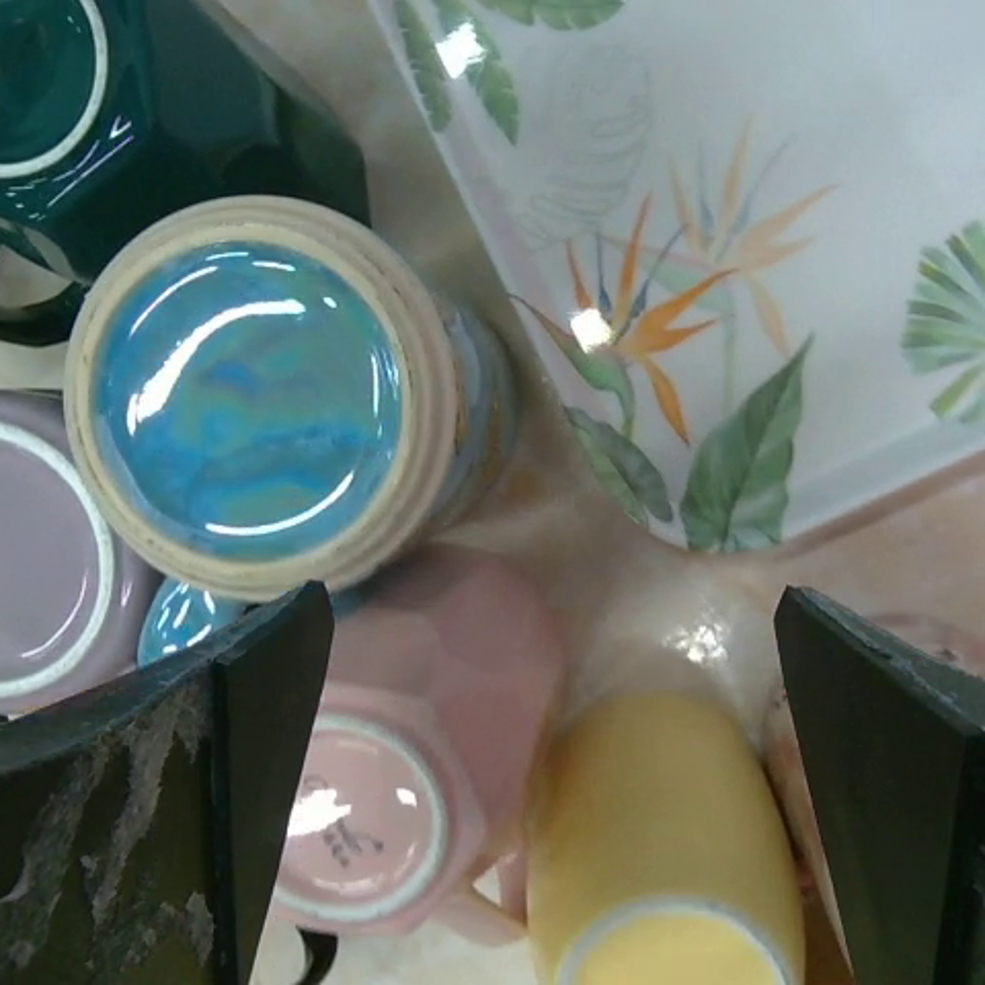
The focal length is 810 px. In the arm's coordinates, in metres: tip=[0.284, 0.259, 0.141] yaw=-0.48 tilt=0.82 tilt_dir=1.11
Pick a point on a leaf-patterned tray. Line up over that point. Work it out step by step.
Leaf-patterned tray: pixel (817, 247)
Where the gripper would land: (569, 537)
Offset right in the image ≈ 0.079 m
Offset up in the image ≈ 0.095 m
Image right, in the arm's axes = (cos(yaw), sin(yaw)) = (cos(-0.48), sin(-0.48)) = (0.887, -0.462)
Image up, in the arm's axes = (-sin(yaw), cos(yaw)) = (0.462, 0.887)
Move = offset right × image right + offset up × image up = 0.079 × (0.887, -0.462) + 0.095 × (0.462, 0.887) = (0.114, 0.048) m
New position = tip + move = (0.284, 0.259) + (0.114, 0.048) = (0.398, 0.307) m
Length of the move = √(0.114² + 0.048²) = 0.124 m
Lined up to begin with (within 0.02 m)? 0.124 ≥ 0.02, so no
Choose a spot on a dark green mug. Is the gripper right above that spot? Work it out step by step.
Dark green mug: pixel (79, 122)
Where the gripper would land: (569, 537)
Offset right in the image ≈ -0.097 m
Offset up in the image ≈ 0.095 m
Image right, in the arm's axes = (cos(yaw), sin(yaw)) = (cos(-0.48), sin(-0.48)) = (0.887, -0.462)
Image up, in the arm's axes = (-sin(yaw), cos(yaw)) = (0.462, 0.887)
Move = offset right × image right + offset up × image up = -0.097 × (0.887, -0.462) + 0.095 × (0.462, 0.887) = (-0.042, 0.129) m
New position = tip + move = (0.284, 0.259) + (-0.042, 0.129) = (0.242, 0.388) m
Length of the move = √((-0.042)² + 0.129²) = 0.136 m
Lined up (within 0.02 m)? 0.136 ≥ 0.02, so no
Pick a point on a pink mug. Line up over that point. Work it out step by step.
Pink mug: pixel (444, 667)
Where the gripper would land: (569, 537)
Offset right in the image ≈ -0.027 m
Offset up in the image ≈ -0.021 m
Image right, in the arm's axes = (cos(yaw), sin(yaw)) = (cos(-0.48), sin(-0.48)) = (0.887, -0.462)
Image up, in the arm's axes = (-sin(yaw), cos(yaw)) = (0.462, 0.887)
Move = offset right × image right + offset up × image up = -0.027 × (0.887, -0.462) + (-0.021) × (0.462, 0.887) = (-0.034, -0.006) m
New position = tip + move = (0.284, 0.259) + (-0.034, -0.006) = (0.250, 0.253) m
Length of the move = √((-0.034)² + (-0.006)²) = 0.035 m
Lined up to begin with (within 0.02 m)? 0.035 ≥ 0.02, so no
